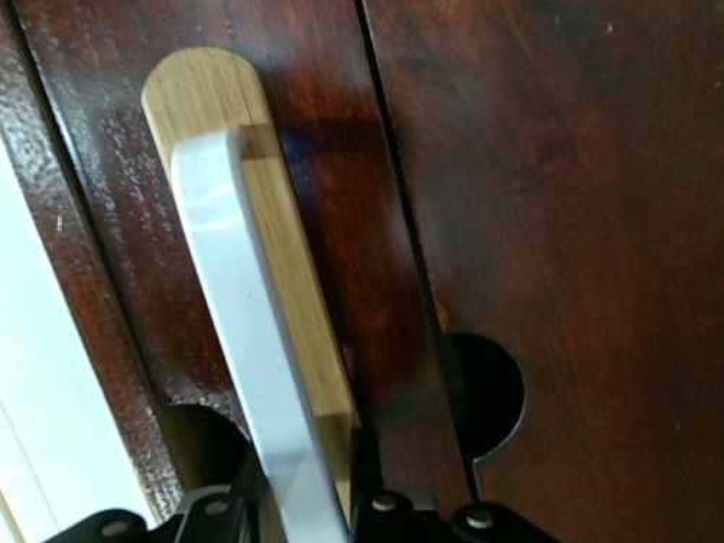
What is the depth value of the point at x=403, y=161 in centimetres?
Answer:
14.3 cm
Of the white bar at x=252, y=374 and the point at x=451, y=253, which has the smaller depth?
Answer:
The white bar at x=252, y=374
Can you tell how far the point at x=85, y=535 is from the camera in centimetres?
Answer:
10.4 cm
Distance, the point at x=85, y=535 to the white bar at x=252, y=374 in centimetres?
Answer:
4.3 cm
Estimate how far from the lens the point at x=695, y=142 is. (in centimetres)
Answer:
14.7 cm
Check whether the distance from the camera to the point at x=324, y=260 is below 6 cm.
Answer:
No
